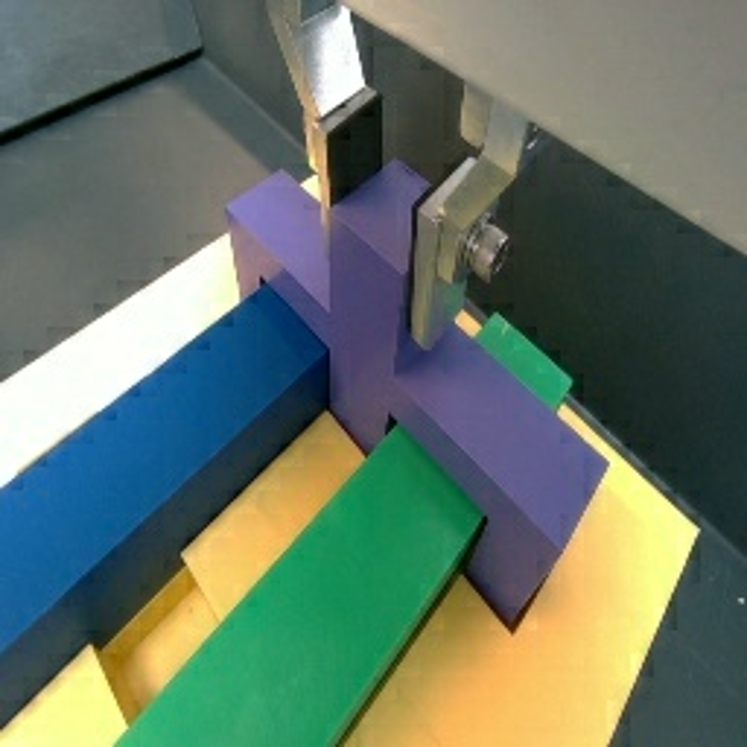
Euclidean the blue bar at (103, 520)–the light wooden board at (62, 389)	7.5cm
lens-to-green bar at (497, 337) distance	18.3cm
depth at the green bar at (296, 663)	12.4cm
